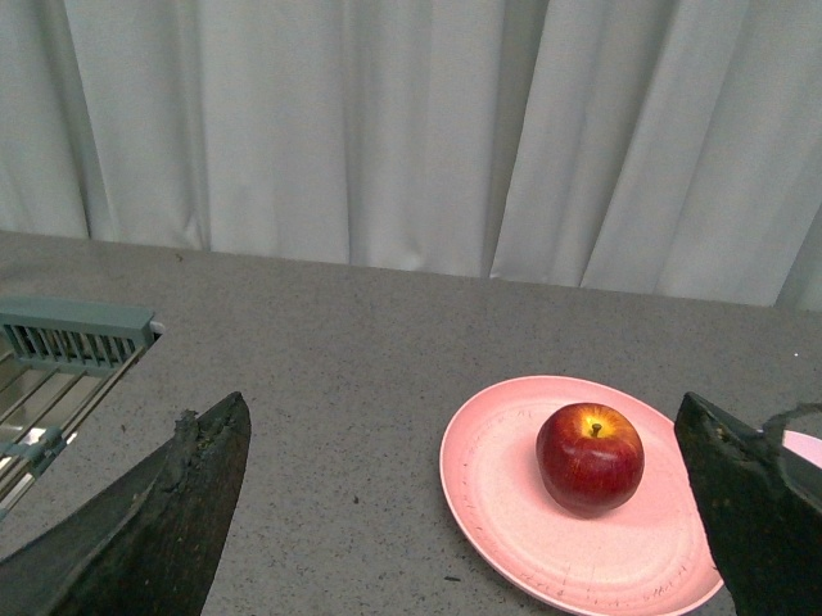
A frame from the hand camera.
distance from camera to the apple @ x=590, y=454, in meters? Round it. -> About 0.37 meters from the camera.
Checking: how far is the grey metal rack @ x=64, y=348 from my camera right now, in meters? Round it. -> It's roughly 0.62 meters from the lens.
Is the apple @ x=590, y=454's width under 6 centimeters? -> no
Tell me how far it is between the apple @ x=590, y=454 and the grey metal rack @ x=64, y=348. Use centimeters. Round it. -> I'd say 61 centimeters.
